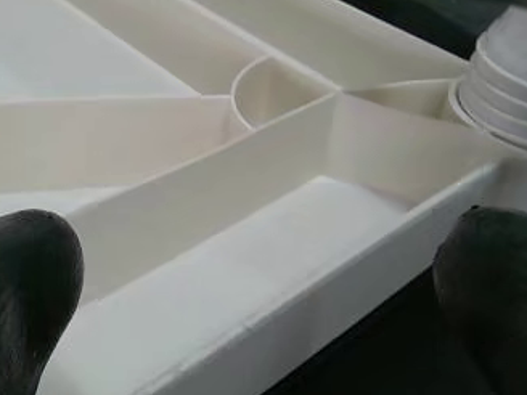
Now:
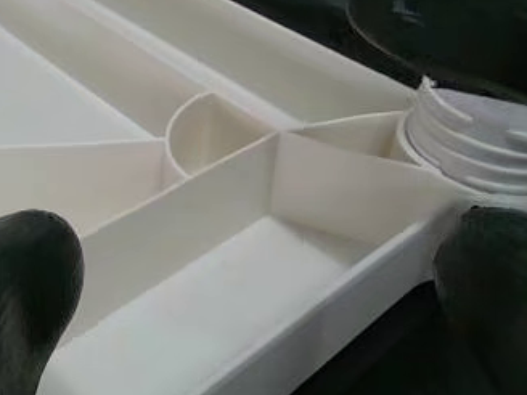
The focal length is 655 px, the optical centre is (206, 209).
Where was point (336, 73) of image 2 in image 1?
[387, 45]
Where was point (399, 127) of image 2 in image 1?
[451, 92]
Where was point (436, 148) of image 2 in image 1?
[486, 109]
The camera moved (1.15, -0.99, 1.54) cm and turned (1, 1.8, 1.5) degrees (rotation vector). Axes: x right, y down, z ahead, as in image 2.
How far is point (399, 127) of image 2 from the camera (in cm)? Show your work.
In image 1: (451, 92)
Lens distortion: small
Corrected for the turn = (451, 92) rotated by (-1, -1.8, -1.5) degrees = (424, 99)
Parallax in y = 99 - 127 = -28 px
Pixels from centre = 99 - 209 = -110 px
Depth = (focal length * move down - pixels from centre * move ahead) / parallax = (655 * (-0.99) - (-110) * 1.54) / (-28) = (-648.45 - (-169.4)) / (-28) = -479.05 / (-28) = 17.1 cm
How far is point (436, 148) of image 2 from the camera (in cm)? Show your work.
In image 1: (486, 109)
Lens distortion: small
Corrected for the turn = (486, 109) rotated by (-1, -1.8, -1.5) degrees = (459, 115)
Parallax in y = 115 - 148 = -33 px
Pixels from centre = 115 - 209 = -94 px
Depth = (focal length * move down - pixels from centre * move ahead) / parallax = (655 * (-0.99) - (-94) * 1.54) / (-33) = (-648.45 - (-144.76)) / (-33) = -503.69 / (-33) = 15.3 cm
